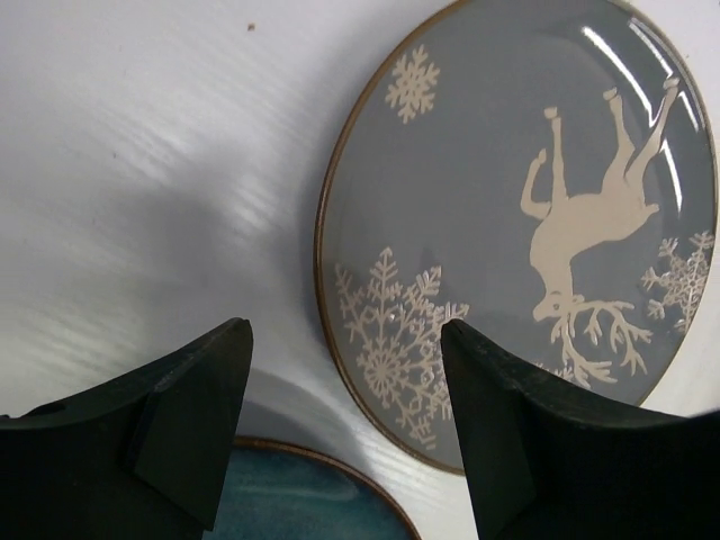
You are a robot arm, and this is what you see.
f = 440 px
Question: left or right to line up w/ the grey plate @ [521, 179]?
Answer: right

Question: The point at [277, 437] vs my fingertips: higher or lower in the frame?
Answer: lower

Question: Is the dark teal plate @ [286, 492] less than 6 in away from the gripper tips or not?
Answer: yep

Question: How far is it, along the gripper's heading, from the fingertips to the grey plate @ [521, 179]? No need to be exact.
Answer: ~7 cm

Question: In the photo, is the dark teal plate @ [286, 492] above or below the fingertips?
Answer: below

